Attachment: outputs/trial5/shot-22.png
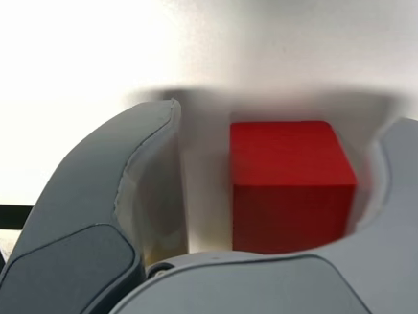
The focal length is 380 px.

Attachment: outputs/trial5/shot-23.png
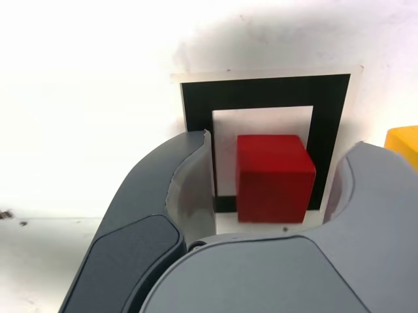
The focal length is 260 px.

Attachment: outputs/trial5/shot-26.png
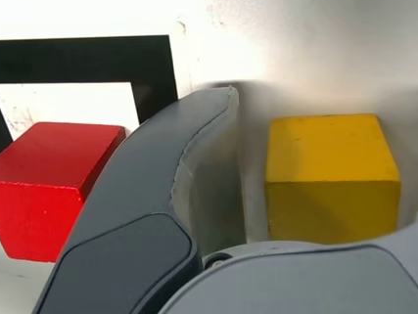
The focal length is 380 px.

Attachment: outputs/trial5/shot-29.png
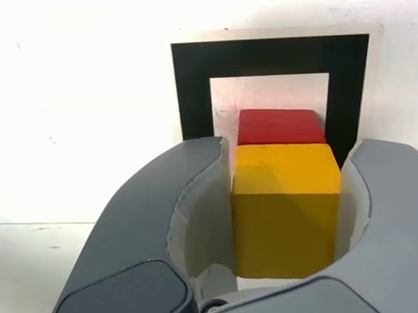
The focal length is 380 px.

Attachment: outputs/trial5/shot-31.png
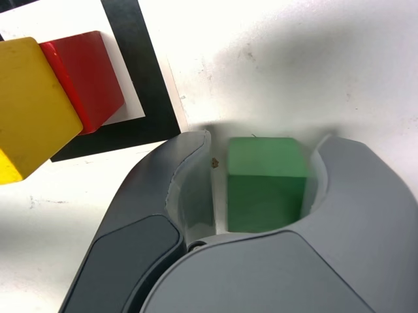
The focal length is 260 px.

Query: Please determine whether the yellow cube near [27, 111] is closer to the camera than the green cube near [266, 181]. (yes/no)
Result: yes
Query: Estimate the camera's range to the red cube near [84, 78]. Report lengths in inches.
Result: Its depth is about 4.5 inches.
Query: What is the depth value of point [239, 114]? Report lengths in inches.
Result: Estimated at 5.8 inches.
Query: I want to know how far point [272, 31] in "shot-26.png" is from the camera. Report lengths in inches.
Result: It's 5.0 inches away.
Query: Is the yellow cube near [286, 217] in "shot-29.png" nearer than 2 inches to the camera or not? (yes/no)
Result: no
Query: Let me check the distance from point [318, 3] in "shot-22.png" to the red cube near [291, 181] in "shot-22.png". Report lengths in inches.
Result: roughly 2.4 inches
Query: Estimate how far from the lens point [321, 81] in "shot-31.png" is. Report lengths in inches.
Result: I'd estimate 5.3 inches.
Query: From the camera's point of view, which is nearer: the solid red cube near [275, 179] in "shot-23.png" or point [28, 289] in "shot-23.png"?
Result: The closer one is the solid red cube near [275, 179] in "shot-23.png".
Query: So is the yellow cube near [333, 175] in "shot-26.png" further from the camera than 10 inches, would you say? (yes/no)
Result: no
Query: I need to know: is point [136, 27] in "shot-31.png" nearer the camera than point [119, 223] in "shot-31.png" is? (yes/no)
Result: no
